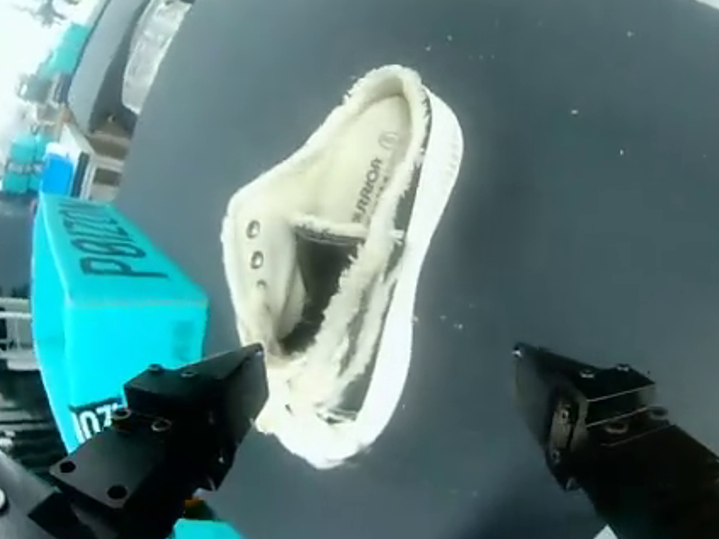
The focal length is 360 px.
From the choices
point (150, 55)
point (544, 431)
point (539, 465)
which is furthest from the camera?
point (150, 55)

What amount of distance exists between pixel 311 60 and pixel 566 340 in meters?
0.308

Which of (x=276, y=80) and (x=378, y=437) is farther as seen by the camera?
(x=276, y=80)

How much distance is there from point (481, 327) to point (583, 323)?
6.3 cm

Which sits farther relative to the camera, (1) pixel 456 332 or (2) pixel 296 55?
(2) pixel 296 55

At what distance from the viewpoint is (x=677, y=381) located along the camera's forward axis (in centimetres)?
14.1

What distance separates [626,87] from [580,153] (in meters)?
0.058

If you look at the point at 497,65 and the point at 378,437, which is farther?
the point at 378,437

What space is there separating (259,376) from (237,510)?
1.252 feet

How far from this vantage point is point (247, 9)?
0.362m

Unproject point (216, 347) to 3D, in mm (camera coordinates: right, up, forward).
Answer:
(-148, -84, 348)

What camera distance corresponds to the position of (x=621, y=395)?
62 mm

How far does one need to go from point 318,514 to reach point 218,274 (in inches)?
9.99

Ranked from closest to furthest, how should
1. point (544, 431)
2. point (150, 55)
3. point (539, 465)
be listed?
point (544, 431) → point (539, 465) → point (150, 55)

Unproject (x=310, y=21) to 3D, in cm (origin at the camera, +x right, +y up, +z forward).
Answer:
(-5.5, 24.6, 29.6)

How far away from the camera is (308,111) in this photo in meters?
0.287

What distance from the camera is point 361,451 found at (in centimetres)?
25.5

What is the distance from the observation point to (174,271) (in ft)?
1.241

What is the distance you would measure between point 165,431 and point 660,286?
0.227 metres

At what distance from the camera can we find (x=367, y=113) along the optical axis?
21.0cm

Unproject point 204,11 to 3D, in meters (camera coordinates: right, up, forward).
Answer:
(-0.265, 0.406, 0.433)

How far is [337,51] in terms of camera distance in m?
0.273

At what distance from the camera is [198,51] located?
0.417 m
